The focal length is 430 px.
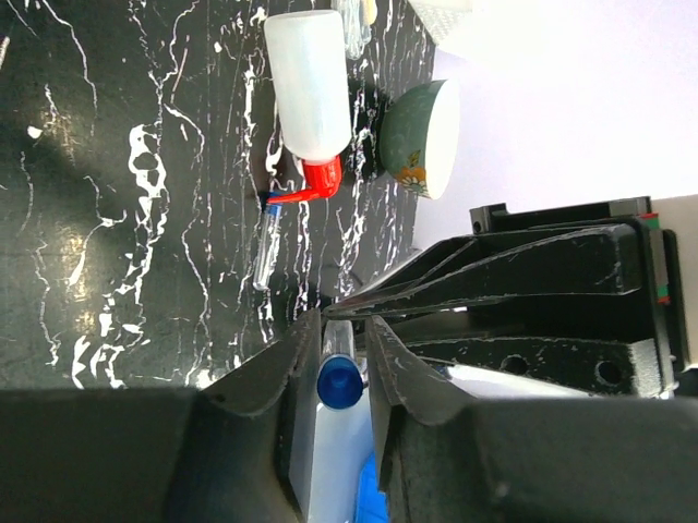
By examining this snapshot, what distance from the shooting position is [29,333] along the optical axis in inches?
8.42

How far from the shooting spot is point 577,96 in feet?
2.247

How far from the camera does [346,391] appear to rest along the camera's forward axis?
0.123m

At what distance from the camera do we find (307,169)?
0.374 m

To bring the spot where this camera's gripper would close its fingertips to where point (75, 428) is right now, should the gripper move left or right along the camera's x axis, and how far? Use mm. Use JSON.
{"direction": "left", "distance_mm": 19}

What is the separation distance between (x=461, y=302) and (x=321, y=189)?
0.797ft

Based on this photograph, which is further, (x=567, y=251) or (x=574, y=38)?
(x=574, y=38)

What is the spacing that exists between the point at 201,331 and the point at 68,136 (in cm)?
16.7

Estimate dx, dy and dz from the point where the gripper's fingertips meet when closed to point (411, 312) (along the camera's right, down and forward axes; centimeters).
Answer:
(2.8, 0.0, 2.9)

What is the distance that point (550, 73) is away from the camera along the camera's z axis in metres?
0.694

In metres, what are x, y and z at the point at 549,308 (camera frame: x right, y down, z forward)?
(0.079, 0.017, 0.169)

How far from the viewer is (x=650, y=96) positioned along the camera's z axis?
645 millimetres

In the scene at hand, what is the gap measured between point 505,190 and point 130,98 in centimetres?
66.9

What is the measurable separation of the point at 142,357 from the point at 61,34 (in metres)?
0.190

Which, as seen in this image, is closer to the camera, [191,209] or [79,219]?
[79,219]

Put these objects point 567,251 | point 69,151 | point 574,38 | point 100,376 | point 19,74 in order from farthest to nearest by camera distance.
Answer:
point 574,38 > point 100,376 > point 69,151 > point 19,74 > point 567,251

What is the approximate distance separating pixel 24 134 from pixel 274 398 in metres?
0.202

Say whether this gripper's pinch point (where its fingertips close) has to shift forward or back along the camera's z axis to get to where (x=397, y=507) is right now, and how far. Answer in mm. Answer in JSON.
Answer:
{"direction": "back", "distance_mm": 73}

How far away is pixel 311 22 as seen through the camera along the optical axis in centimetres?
29.8

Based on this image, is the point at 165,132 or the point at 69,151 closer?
the point at 69,151

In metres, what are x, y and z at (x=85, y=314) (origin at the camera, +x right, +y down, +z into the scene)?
(-0.150, 0.028, 0.239)

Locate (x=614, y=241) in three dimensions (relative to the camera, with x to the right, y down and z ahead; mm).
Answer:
(82, -8, 130)

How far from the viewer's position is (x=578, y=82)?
2.231ft

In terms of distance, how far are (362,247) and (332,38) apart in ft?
1.005

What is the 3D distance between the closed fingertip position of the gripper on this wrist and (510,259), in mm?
65

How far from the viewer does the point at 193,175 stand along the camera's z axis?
0.290m

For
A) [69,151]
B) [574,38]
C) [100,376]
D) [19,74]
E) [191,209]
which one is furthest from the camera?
[574,38]
